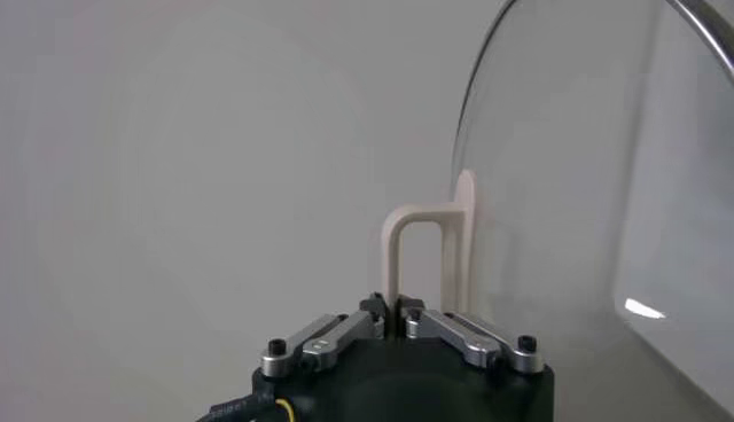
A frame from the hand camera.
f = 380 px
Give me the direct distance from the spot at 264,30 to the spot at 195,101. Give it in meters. 0.134 meters.
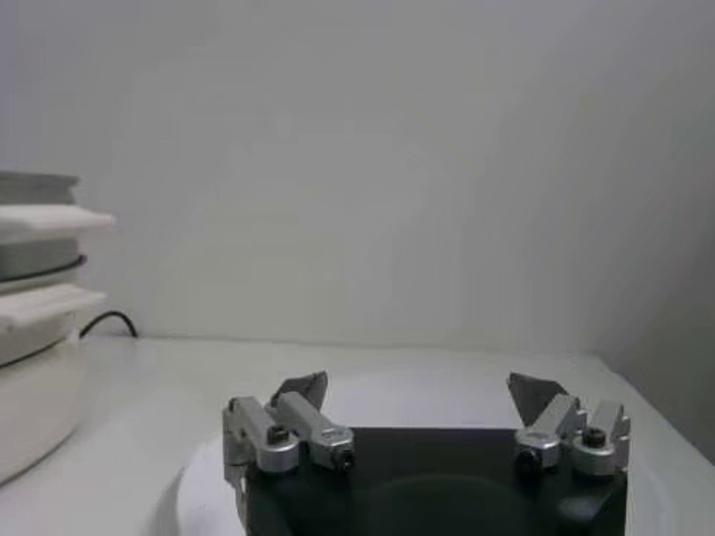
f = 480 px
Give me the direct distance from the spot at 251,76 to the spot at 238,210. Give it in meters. 0.171 meters.
